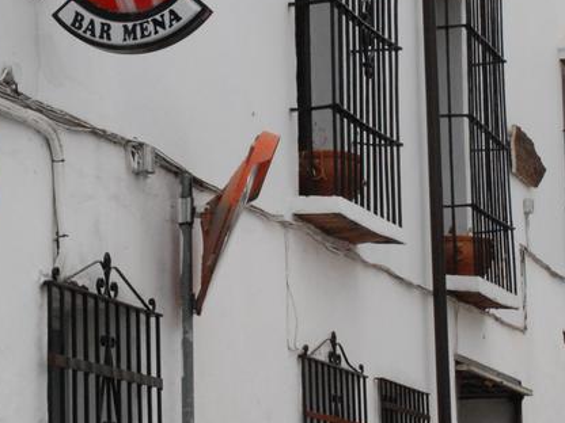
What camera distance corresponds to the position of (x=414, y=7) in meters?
12.4

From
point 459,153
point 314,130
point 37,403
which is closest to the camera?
point 37,403

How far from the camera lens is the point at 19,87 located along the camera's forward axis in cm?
722

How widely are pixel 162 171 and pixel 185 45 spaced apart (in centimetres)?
67

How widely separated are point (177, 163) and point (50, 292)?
139cm

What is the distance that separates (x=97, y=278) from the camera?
25.5ft

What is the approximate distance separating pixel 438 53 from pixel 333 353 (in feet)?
10.9

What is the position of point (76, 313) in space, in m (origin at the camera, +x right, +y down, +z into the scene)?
(-0.84, 0.42, 7.64)

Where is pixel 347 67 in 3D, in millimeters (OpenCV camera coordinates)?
(354, -796, 10387)

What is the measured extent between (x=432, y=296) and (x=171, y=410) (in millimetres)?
4261

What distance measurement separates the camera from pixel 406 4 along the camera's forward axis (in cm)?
1223

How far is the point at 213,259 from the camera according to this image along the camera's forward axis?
27.4 feet

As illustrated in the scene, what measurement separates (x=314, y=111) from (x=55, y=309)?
3342 mm

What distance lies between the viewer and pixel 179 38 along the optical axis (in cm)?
723

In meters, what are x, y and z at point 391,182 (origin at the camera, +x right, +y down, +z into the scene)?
(0.64, -0.17, 11.17)

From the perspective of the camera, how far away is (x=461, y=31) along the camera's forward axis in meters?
13.4

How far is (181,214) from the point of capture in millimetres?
8514

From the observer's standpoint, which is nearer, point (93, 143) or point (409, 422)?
point (93, 143)

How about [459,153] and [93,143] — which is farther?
[459,153]

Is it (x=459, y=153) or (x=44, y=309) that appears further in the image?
(x=459, y=153)

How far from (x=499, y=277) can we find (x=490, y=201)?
0.53 m

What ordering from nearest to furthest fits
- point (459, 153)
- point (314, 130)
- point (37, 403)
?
point (37, 403) → point (314, 130) → point (459, 153)

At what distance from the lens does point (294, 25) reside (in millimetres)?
10209
